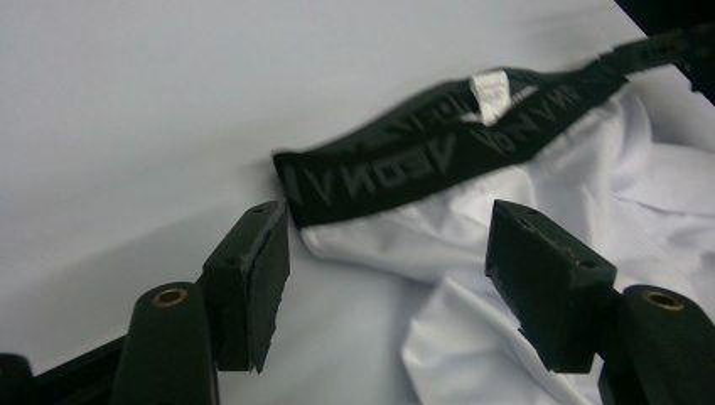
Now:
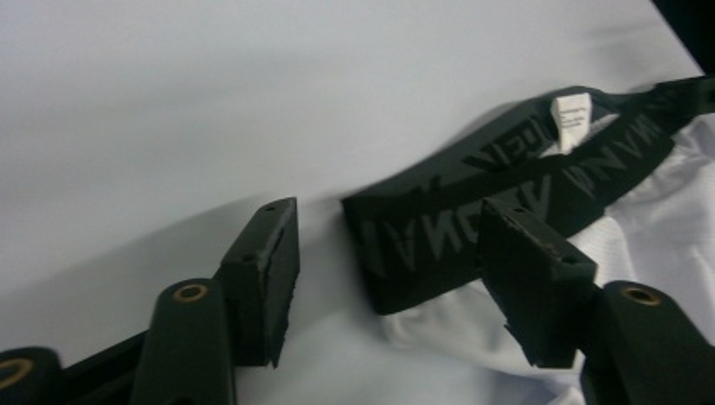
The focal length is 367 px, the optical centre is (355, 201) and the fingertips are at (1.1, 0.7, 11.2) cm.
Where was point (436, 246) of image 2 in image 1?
[353, 189]
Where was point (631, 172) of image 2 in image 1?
[544, 133]
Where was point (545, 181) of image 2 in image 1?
[449, 138]
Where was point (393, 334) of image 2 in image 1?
[311, 245]
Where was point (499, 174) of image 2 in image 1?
[412, 136]
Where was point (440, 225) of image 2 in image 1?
[357, 174]
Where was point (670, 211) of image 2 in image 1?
[572, 158]
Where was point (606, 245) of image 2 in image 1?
[515, 190]
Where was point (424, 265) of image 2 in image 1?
[339, 201]
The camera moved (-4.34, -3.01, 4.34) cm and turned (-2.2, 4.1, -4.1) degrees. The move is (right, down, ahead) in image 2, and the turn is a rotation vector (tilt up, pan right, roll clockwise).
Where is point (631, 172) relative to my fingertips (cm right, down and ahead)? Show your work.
Match in image 1: (544, 133)
Lens distortion: small
Without the rotation = (544, 133) rotated by (2.2, -4.1, 4.1) degrees = (518, 133)
Disparity in x = 518 − 631 = -113 px
Pixels from centre = 518 − 355 = 163 px
Depth = (focal length × move right − pixels from centre × move ahead) ÷ disparity = (367 × (-4.34) − 163 × 4.34) ÷ (-113) = (-1592.78 − 707.42) ÷ (-113) = -2300.2 ÷ (-113) = 20.4 cm
Right of the camera ≈ 15.5 cm
Down from the camera ≈ -1.6 cm
Offset = (right, down, depth) − fingertips = (15.5, -1.6, 20.4) − (1.1, 0.7, 11.2) = (14.4, -2.3, 9.2) cm
Would the fingertips close on that exact spot? no
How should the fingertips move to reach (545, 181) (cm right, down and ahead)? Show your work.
Match in image 1: (449, 138)
Lens distortion: small
Without the rotation = (449, 138) rotated by (2.2, -4.1, 4.1) degrees = (427, 130)
Disparity in x = 427 − 545 = -118 px
Pixels from centre = 427 − 355 = 72 px
Depth = (focal length × move right − pixels from centre × move ahead) ÷ disparity = (367 × (-4.34) − 72 × 4.34) ÷ (-118) = (-1592.78 − 312.48) ÷ (-118) = -1905.26 ÷ (-118) = 16.1 cm
Right of the camera = (x − centre x) × depth ÷ focal length = (545 − 355) × 16.1 ÷ 367 = 8.3 cm
Down from the camera = (y − centre y) × depth ÷ focal length = (181 − 201) × 16.1 ÷ 367 = -0.9 cm
Offset = (right, down, depth) − fingertips = (8.3, -0.9, 16.1) − (1.1, 0.7, 11.2) = (7.2, -1.6, 4.9) cm
Would the fingertips close on that exact spot? no
